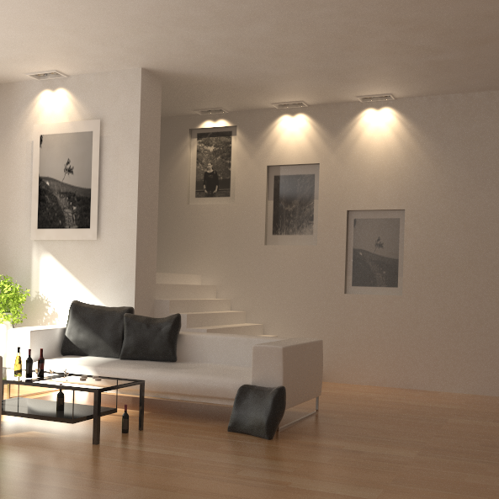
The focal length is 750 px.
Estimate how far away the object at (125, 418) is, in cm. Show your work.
Endpoints: (125, 404), (125, 433)
Actual span ≈ 24.6 cm
Span in the image = 433 - 404 = 29 px
Distance from the camera = focal length × actual span / span in the image = 750 × 24.6 / 29 = 636.2 cm
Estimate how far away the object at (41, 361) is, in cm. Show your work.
Endpoints: (41, 348), (40, 379)
Actual span ≈ 26.6 cm
Span in the image = √((41 - 40)² + (379 - 348)²) = 31 px
Distance from the camera = focal length × actual span / span in the image = 750 × 26.6 / 31 = 643.5 cm
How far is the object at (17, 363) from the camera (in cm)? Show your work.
Endpoints: (17, 346), (17, 377)
Actual span ≈ 26.2 cm
Span in the image = 377 - 346 = 31 px
Distance from the camera = focal length × actual span / span in the image = 750 × 26.2 / 31 = 633.9 cm
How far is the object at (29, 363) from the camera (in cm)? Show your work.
Endpoints: (30, 349), (28, 378)
Actual span ≈ 24.9 cm
Span in the image = √((30 - 28)² + (378 - 349)²) = 29 px
Distance from the camera = focal length × actual span / span in the image = 750 × 24.9 / 29 = 644.0 cm
